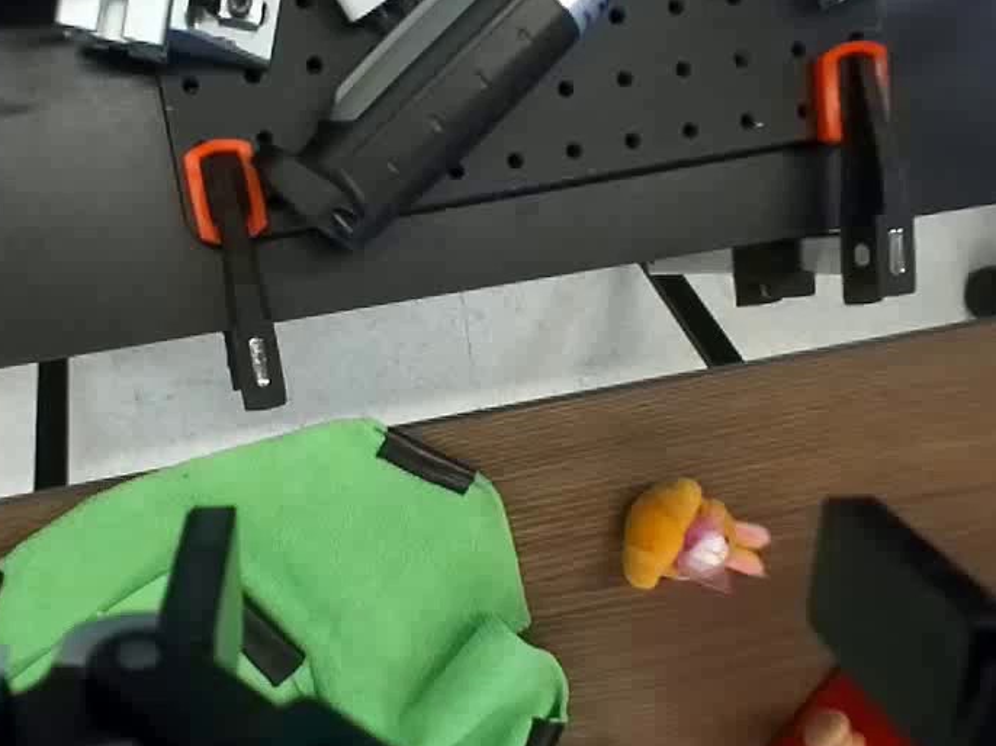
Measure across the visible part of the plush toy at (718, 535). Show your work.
Physical size ≈ 7.3 cm
Edge pixels: (625, 532), (770, 537)
Size in the image = √((770 − 625)² + (537 − 532)²) = 145 px
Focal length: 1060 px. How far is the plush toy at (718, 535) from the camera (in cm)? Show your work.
Distance = focal length × physical size ÷ size in the image = 1060 × 7.3 ÷ 145 = 53.4 cm
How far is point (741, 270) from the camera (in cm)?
56.3
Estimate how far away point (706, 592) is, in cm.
55.2
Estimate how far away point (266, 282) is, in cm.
51.2
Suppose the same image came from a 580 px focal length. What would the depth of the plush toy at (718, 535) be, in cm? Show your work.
Distance = focal length × physical size ÷ size in the image = 580 × 7.3 ÷ 145 = 29.2 cm
